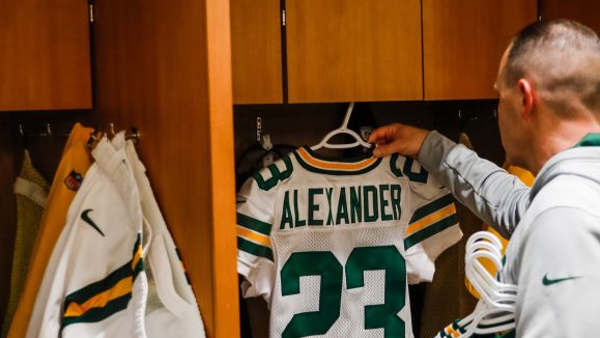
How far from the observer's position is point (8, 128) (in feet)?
8.09

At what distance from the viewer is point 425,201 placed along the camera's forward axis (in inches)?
98.9

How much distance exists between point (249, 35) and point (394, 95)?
40cm

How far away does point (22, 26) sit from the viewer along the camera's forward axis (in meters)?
2.20

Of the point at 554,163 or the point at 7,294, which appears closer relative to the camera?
the point at 554,163

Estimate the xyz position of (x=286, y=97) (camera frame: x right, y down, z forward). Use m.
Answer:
(-0.03, -0.16, 2.36)

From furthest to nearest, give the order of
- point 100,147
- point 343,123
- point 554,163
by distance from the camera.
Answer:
point 343,123
point 100,147
point 554,163

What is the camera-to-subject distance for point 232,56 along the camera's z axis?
2.29 metres

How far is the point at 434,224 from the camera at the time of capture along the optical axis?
250 centimetres

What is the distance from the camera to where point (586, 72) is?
6.56ft

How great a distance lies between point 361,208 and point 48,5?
821 millimetres

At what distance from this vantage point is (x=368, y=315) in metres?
2.43

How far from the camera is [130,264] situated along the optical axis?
1998mm

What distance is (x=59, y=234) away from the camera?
212cm

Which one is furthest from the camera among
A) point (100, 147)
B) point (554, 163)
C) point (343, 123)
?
point (343, 123)

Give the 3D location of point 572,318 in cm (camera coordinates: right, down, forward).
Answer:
(42, 23, 161)

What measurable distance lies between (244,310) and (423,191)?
522 millimetres

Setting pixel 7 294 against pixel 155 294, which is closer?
pixel 155 294

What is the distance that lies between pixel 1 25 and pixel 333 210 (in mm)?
819

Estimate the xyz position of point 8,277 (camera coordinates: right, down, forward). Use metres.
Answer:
(-0.68, 0.25, 2.44)

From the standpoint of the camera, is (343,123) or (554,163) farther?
(343,123)

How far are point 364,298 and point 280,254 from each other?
240mm

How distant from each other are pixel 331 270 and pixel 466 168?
0.39 meters
